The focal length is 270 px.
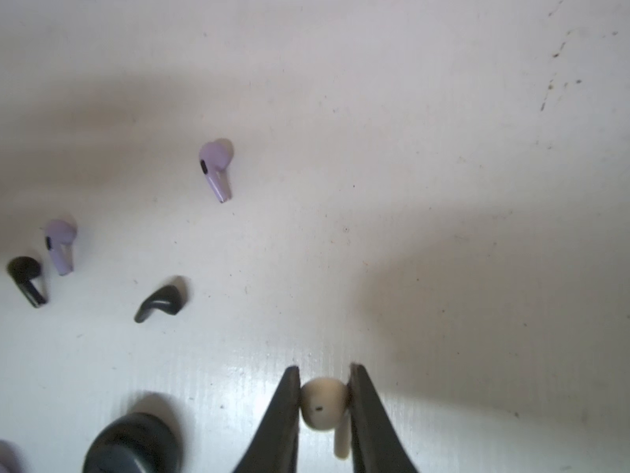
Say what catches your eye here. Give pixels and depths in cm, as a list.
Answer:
- cream earbud (323, 403): 8.4 cm
- lone lilac earbud (216, 169): 15.3 cm
- black earbud (28, 280): 17.4 cm

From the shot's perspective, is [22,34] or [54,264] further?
[22,34]

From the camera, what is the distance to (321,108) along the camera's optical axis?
15.1 centimetres

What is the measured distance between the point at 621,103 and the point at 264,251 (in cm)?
19.1

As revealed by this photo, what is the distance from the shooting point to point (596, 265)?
11.7 cm

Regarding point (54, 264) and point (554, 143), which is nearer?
point (554, 143)

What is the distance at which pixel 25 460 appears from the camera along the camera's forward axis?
0.172 meters

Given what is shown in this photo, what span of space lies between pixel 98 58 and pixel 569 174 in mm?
296

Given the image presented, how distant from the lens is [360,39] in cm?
15.0

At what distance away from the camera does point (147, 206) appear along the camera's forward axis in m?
0.169

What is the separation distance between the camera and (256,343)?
14.7cm

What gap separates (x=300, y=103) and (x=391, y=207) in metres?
0.078

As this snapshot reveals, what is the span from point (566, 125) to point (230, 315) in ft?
0.642

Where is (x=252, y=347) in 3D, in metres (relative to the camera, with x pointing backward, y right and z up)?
(-0.148, -0.034, -0.057)

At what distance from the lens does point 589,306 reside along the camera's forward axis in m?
0.117

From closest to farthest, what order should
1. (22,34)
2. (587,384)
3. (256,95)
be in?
(587,384)
(256,95)
(22,34)

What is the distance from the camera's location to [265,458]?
6.3cm

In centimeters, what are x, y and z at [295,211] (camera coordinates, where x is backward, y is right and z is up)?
(-14.9, -1.0, 1.3)
